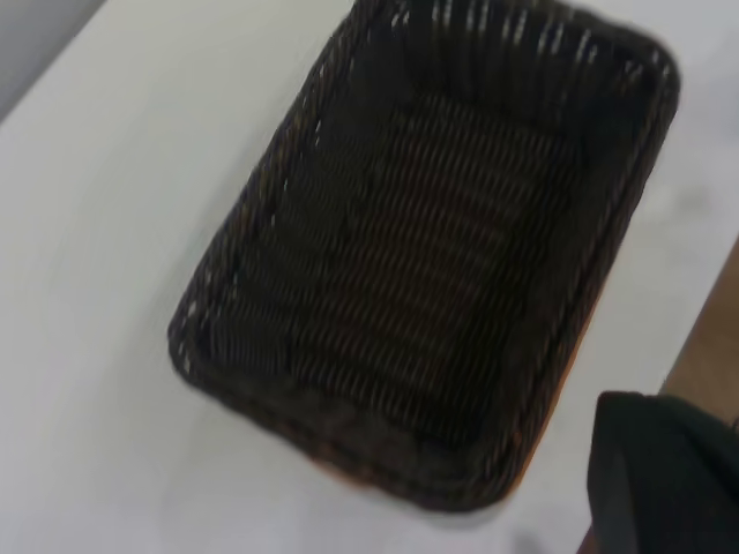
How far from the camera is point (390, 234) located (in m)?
0.526

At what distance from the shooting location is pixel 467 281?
0.509 meters

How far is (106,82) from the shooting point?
0.610 metres

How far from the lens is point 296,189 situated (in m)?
0.495

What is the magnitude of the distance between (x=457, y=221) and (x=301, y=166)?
0.121 metres

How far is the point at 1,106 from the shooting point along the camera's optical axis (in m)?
0.652

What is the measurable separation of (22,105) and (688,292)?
564 mm

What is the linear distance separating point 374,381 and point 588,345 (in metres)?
0.151

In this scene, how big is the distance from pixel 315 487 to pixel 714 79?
419 millimetres

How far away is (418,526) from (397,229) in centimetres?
21.1

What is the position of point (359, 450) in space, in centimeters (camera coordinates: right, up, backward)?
(-0.9, -8.5, -36.5)

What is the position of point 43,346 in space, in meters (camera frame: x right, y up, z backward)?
(-0.255, -0.046, -0.545)

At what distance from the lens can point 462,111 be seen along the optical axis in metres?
0.543

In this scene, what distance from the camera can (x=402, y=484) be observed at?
355mm

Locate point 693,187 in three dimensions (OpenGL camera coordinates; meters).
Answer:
(0.227, 0.071, -0.513)

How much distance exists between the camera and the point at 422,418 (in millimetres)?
487

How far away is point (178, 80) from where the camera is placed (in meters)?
0.598

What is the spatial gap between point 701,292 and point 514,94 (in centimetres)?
19.3
